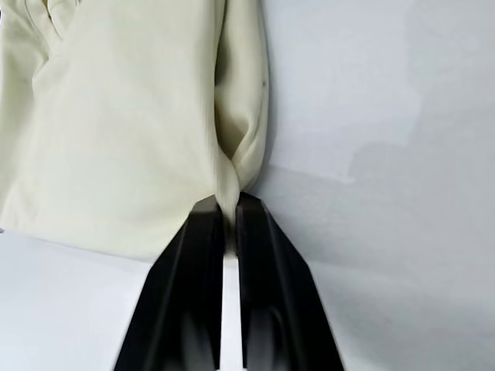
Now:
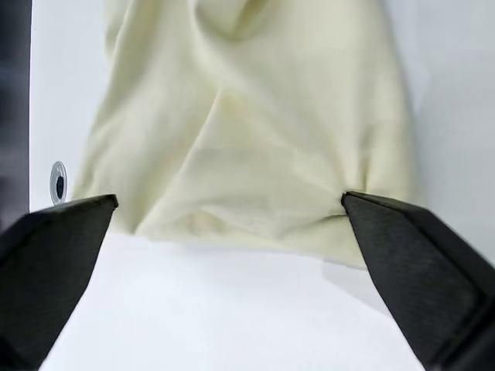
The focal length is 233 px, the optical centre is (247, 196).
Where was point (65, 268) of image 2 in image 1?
on the gripper
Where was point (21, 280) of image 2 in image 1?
on the gripper
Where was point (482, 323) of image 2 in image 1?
on the gripper
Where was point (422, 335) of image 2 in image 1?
on the gripper
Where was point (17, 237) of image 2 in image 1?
on the gripper
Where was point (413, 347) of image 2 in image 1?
on the gripper
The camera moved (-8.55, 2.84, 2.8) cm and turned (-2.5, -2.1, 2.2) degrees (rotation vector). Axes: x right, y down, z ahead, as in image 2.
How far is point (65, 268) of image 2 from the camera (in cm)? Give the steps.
In image 1: it moves with the camera, so can't triangulate
Depth ≈ 7.1 cm
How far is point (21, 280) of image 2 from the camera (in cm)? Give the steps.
In image 1: it moves with the camera, so can't triangulate
Depth ≈ 5.5 cm
